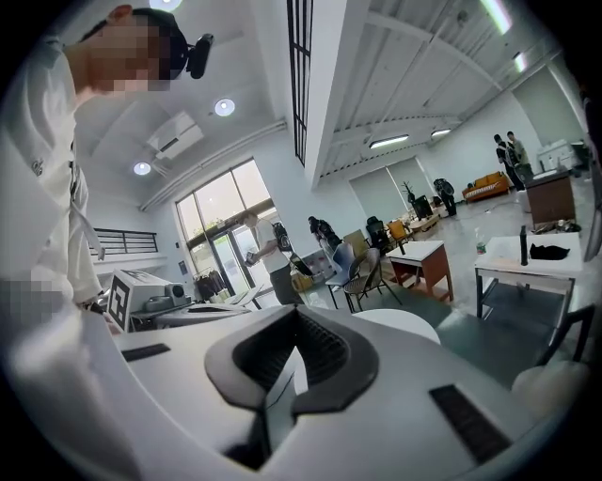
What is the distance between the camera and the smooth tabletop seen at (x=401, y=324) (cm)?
The camera is 42 cm from the smooth tabletop seen at (x=401, y=324).
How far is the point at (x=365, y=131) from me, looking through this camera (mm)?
Depth: 2262 mm.
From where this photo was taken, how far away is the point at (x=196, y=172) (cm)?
About 400 cm from the camera.
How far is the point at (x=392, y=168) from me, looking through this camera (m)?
It's about 4.09 m away.
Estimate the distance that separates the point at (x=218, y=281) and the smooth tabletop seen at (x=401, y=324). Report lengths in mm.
The distance is about 5057 mm.
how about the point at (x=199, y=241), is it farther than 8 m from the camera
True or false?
False.
